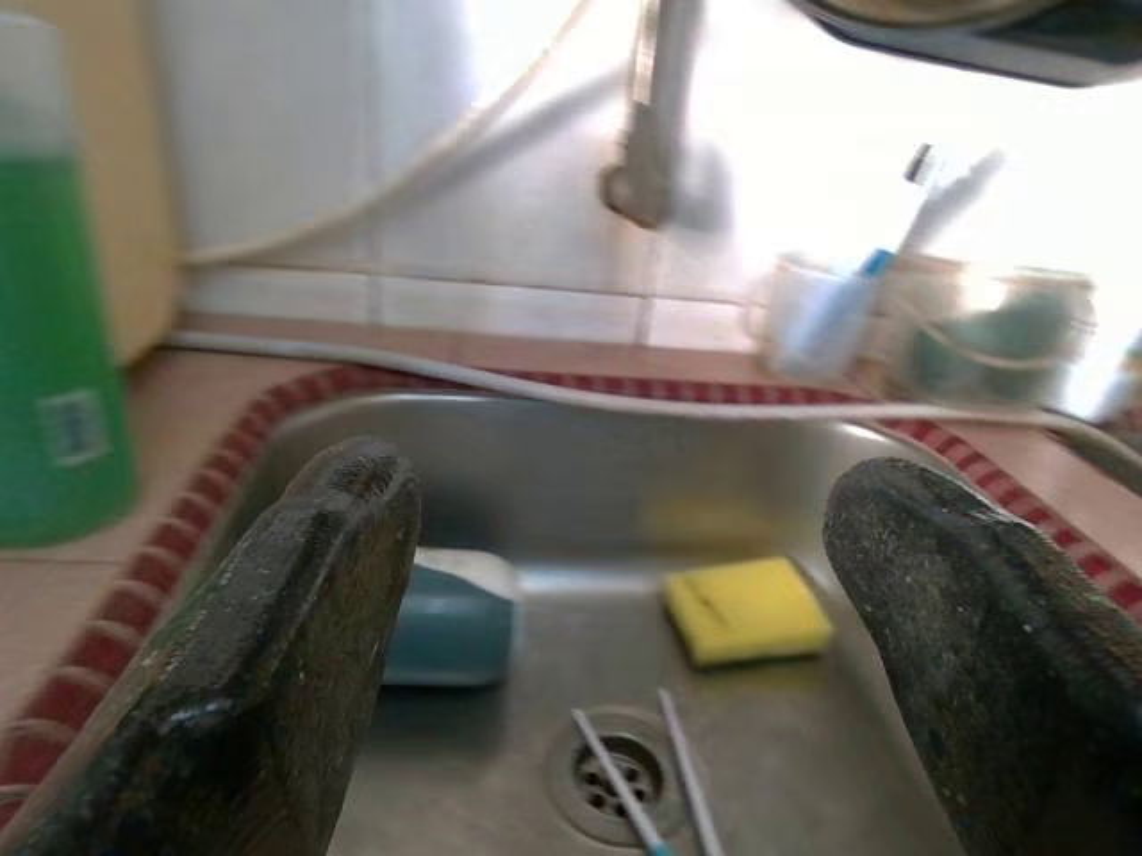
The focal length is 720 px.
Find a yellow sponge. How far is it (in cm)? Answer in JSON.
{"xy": [743, 610], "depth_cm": 47.0}
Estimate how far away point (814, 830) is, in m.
0.37
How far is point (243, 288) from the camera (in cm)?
47.4
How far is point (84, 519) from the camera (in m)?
0.26
